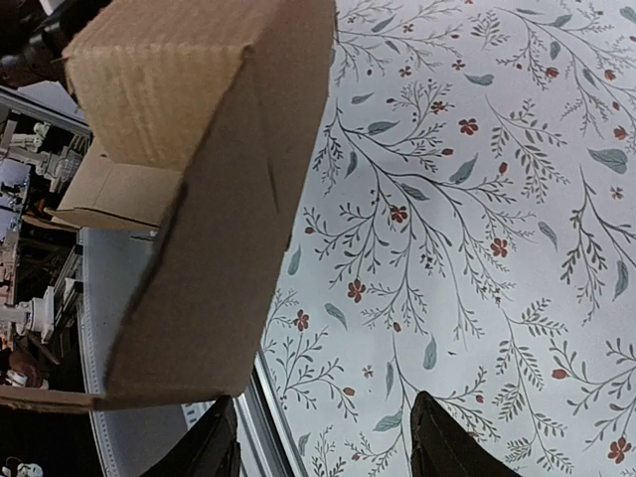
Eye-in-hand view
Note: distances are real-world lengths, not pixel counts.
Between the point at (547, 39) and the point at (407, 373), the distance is 12.3 inches.
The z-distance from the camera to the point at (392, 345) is 10.1 inches.
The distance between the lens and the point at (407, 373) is 9.5 inches.
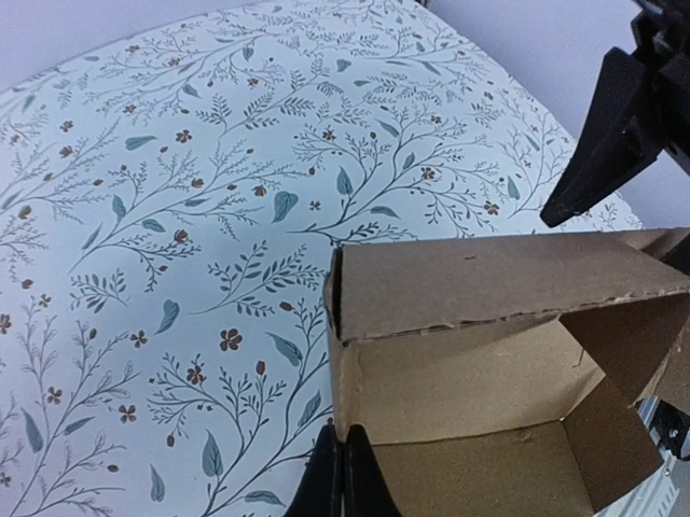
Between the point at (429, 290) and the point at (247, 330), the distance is 7.6 inches.
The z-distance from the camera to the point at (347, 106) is 14.9 inches.
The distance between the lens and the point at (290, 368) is 9.7 inches.
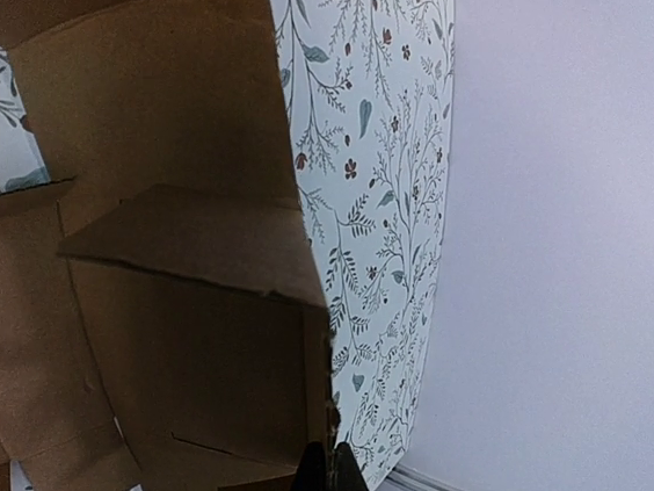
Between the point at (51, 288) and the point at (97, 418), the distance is 2.7 inches.
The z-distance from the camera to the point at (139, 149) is 4.4 inches.
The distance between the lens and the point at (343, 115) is 11.0 inches.
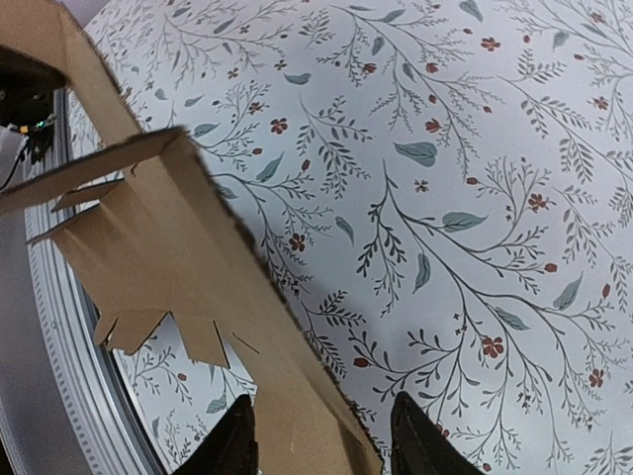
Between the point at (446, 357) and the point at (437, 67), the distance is 8.9 inches.
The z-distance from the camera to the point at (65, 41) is 3.6 inches.
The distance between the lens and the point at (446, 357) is 8.3 inches.
